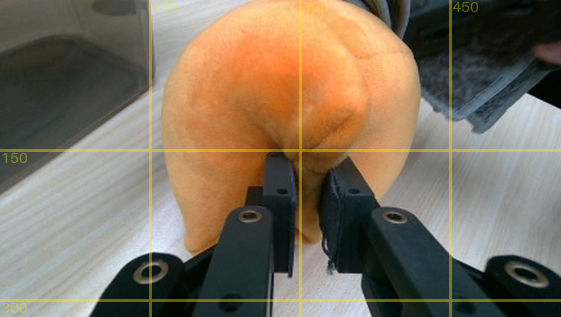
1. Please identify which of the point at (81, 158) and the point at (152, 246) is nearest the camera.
the point at (152, 246)
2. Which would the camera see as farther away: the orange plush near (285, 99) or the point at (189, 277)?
the orange plush near (285, 99)
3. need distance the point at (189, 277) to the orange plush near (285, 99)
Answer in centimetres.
approx. 5.6 centimeters
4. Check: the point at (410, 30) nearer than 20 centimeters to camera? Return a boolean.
true
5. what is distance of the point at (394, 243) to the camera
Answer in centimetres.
approx. 6.1 centimeters
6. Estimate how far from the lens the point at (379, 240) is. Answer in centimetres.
approx. 6.6 centimeters
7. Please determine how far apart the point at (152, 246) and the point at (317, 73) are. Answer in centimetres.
approx. 13.2 centimeters
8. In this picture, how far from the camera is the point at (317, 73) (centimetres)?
approx. 8.5 centimeters
